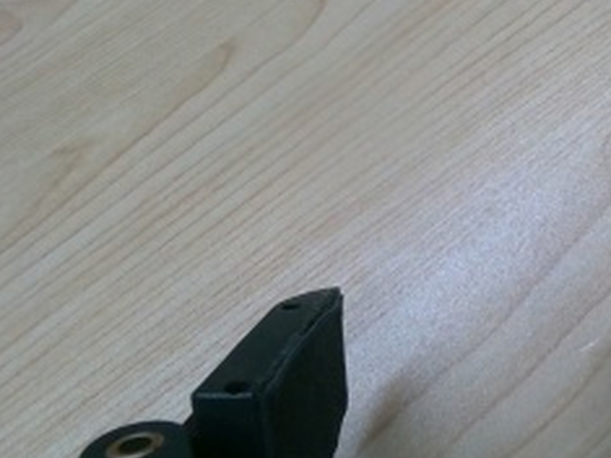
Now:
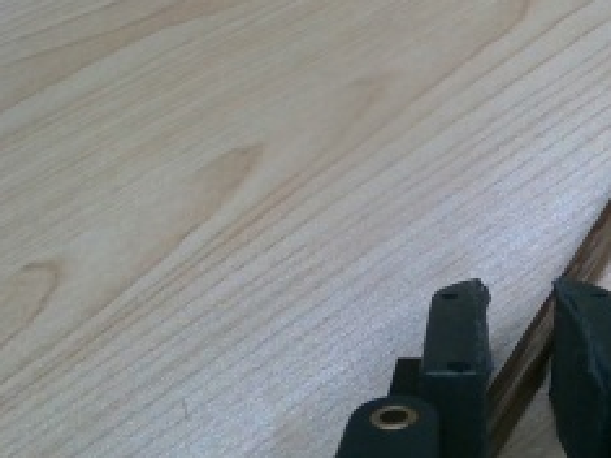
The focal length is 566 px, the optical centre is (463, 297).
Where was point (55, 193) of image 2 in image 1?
out of view
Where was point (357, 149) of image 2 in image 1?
[50, 218]
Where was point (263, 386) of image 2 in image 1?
out of view
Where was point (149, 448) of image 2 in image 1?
out of view
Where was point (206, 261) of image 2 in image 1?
out of view
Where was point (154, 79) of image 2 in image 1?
out of view
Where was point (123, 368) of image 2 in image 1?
out of view
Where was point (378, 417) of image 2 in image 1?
on the gripper
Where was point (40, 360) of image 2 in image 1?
out of view
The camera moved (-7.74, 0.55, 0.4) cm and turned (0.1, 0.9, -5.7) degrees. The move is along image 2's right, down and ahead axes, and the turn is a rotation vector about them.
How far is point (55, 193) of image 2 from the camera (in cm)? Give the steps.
In image 1: out of view, so can't triangulate
Depth ≈ 13.1 cm
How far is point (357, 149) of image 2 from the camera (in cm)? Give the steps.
In image 1: (50, 218)
Lens distortion: small
Corrected for the turn = (50, 218) rotated by (-0.1, -0.9, 5.7) degrees = (46, 177)
Parallax in x = 46 − 357 = -311 px
Pixels from centre = 46 − 463 = -417 px
Depth = (focal length × move right − pixels from centre × move ahead) ÷ parallax = (566 × (-7.74) − (-417) × 0.4) ÷ (-311) = (-4380.84 − (-166.8)) ÷ (-311) = -4214.04 ÷ (-311) = 13.5 cm
